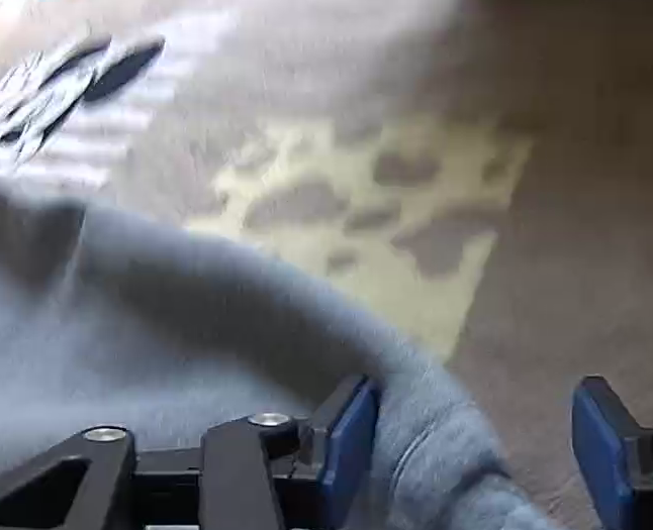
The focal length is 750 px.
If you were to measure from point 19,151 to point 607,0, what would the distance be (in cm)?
35.2

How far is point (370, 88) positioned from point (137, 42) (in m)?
0.231

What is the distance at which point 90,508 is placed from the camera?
0.077m

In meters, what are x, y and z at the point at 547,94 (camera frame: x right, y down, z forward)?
(0.084, -0.066, 0.275)

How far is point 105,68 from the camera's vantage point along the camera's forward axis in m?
0.476

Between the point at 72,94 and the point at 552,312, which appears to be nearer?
the point at 552,312

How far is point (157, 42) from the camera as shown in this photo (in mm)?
469

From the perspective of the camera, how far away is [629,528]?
0.281ft

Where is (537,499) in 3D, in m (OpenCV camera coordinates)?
(0.050, 0.058, 0.173)

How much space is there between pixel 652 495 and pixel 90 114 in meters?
0.410

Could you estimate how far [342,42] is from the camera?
0.366m

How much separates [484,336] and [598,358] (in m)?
0.035

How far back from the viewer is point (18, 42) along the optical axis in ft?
2.132

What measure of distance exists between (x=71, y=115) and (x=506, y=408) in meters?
0.348

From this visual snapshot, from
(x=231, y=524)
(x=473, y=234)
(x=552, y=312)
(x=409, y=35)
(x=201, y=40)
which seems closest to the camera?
(x=231, y=524)

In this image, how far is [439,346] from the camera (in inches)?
8.61

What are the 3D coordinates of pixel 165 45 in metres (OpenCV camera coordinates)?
(-0.106, -0.136, 0.459)

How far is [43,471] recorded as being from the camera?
0.285 ft

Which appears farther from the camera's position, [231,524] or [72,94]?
[72,94]

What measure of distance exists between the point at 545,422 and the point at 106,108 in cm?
33.3

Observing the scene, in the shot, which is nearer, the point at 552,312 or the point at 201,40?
the point at 552,312

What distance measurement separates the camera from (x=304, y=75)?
35.9 cm

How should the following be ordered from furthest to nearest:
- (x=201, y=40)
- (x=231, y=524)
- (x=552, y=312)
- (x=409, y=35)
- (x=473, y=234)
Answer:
(x=201, y=40)
(x=409, y=35)
(x=473, y=234)
(x=552, y=312)
(x=231, y=524)
